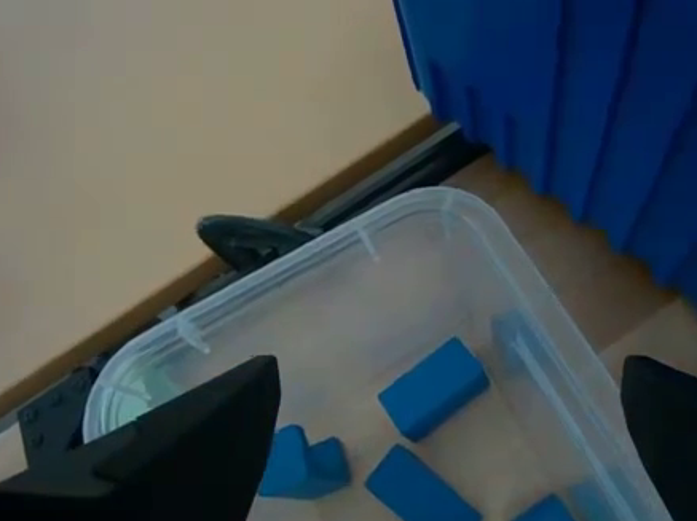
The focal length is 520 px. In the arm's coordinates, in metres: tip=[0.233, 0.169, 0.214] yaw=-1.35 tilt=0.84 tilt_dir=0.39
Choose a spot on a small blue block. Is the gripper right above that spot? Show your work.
Small blue block: at (404, 485)
Spot straight below the gripper: (499, 492)
Offset right in the image ≈ -0.054 m
Offset up in the image ≈ 0.004 m
Image right, in the arm's axes = (cos(yaw), sin(yaw)) = (cos(-1.35), sin(-1.35)) = (0.219, -0.976)
Image up, in the arm's axes = (-sin(yaw), cos(yaw)) = (0.976, 0.219)
Move = offset right · image right + offset up · image up = -0.054 · (0.219, -0.976) + 0.004 · (0.976, 0.219) = (-0.008, 0.054) m
Goal = tip + move = (0.233, 0.169) + (-0.008, 0.054) = (0.225, 0.223) m
Distance to move = √((-0.008)² + 0.054²) = 0.055 m
Lined up (within 0.02 m)? 0.055 ≥ 0.02, so no
